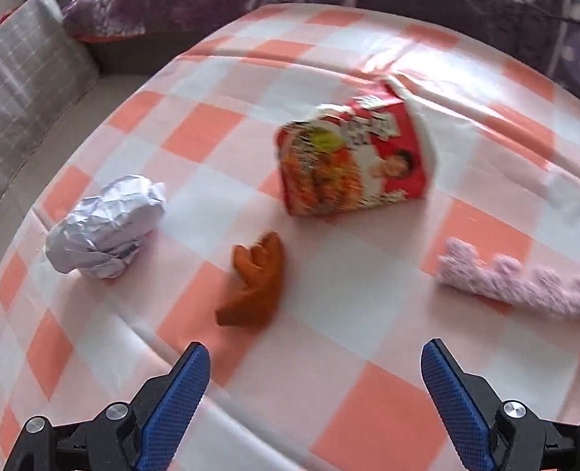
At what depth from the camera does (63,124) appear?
92.6 cm

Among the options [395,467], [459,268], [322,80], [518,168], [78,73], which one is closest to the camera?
[395,467]

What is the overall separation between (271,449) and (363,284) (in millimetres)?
100

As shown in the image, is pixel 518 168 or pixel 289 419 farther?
pixel 518 168

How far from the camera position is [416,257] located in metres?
0.17

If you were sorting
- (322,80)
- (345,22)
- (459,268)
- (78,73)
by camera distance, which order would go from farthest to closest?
(78,73) > (345,22) > (322,80) > (459,268)

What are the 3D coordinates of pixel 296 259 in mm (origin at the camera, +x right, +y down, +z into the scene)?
(4, 14, 180)

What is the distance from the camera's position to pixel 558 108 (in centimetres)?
19.8

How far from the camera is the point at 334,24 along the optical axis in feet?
0.99

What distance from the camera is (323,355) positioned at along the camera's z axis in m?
0.15

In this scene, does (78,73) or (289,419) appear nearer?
(289,419)

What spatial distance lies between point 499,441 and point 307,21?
40.2cm

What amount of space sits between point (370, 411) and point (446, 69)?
271 millimetres

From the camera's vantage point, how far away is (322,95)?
0.764ft

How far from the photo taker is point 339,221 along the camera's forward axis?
0.19m

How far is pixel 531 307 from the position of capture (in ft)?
0.42

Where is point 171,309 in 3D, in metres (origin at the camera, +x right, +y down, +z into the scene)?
(-0.073, 0.043, 0.182)

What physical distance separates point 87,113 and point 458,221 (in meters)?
1.18

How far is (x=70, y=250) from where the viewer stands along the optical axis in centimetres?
16.3

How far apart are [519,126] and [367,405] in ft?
0.72

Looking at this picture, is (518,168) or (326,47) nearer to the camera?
(518,168)

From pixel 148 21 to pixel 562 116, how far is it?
32.08 inches

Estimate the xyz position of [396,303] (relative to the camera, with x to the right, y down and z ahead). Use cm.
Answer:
(5.5, 3.5, 15.7)
